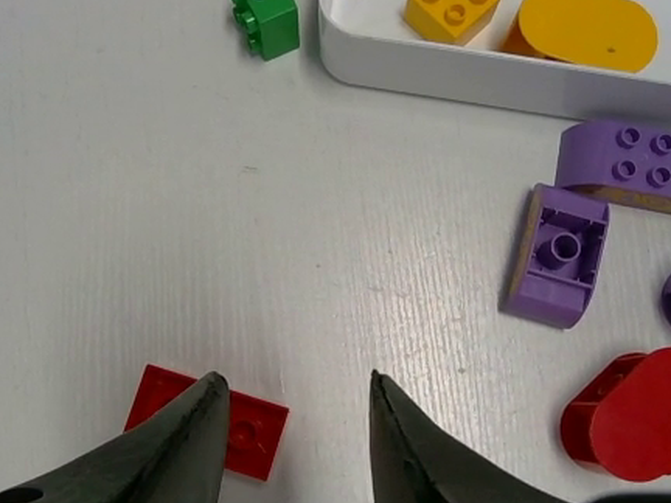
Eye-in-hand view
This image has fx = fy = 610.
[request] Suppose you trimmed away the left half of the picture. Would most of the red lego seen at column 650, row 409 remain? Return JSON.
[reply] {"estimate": "yes"}
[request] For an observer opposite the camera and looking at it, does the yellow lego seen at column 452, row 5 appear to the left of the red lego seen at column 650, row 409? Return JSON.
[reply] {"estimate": "no"}
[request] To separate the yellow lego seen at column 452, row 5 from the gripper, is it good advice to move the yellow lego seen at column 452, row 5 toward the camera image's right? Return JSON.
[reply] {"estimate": "yes"}
